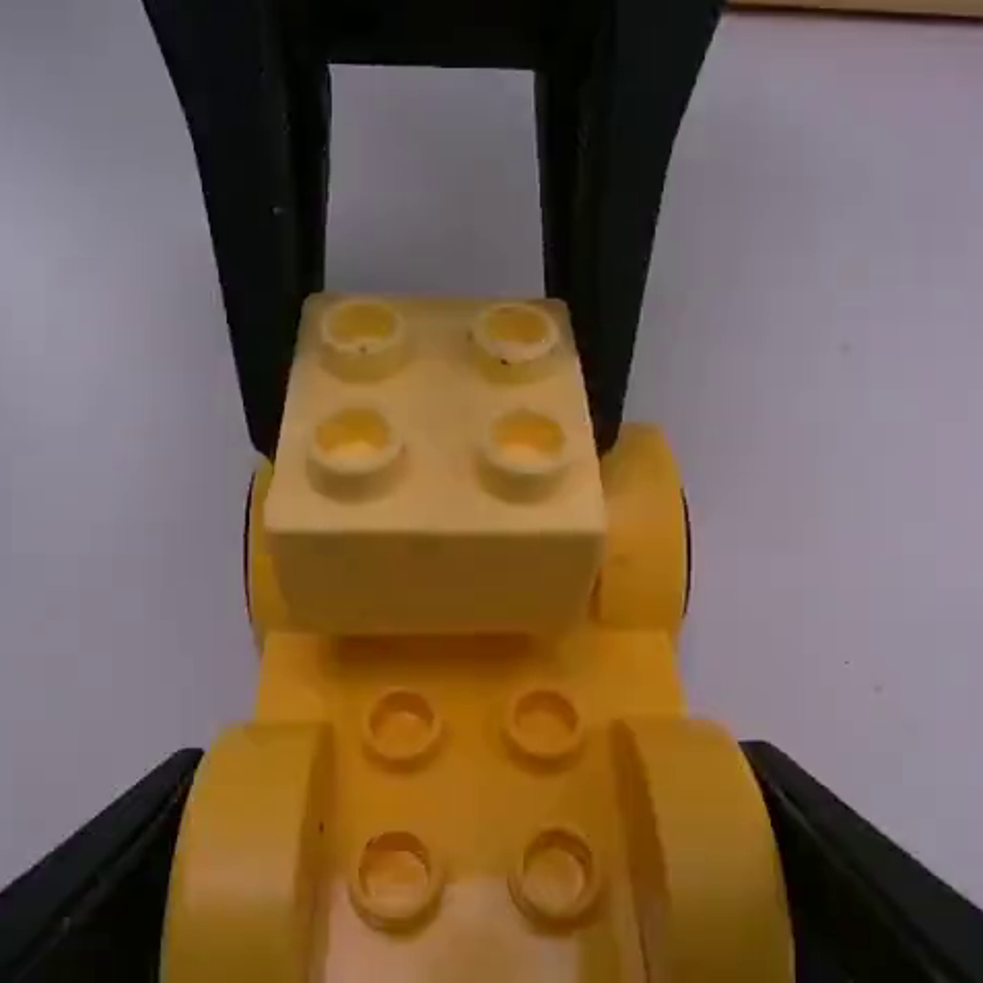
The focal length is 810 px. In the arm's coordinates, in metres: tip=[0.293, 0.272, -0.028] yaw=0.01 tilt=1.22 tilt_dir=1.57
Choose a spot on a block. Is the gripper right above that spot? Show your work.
Block: pixel (435, 503)
Where the gripper would land: (482, 794)
Offset right in the picture: about -0.006 m
Offset up in the picture: about 0.016 m
Picture right, in the arm's axes = (cos(yaw), sin(yaw)) = (cos(0.01), sin(0.01)) = (1.000, 0.010)
Picture up, in the arm's axes = (-sin(yaw), cos(yaw)) = (-0.010, 1.000)
Move = offset right * picture right + offset up * picture up = -0.006 * (1.000, 0.010) + 0.016 * (-0.010, 1.000) = (-0.006, 0.016) m
Goal = tip + move = (0.293, 0.272) + (-0.006, 0.016) = (0.287, 0.288) m
Length of the move = sqrt((-0.006)^2 + 0.016^2) = 0.017 m
Lined up (within 0.02 m)? 0.017 < 0.02, so yes
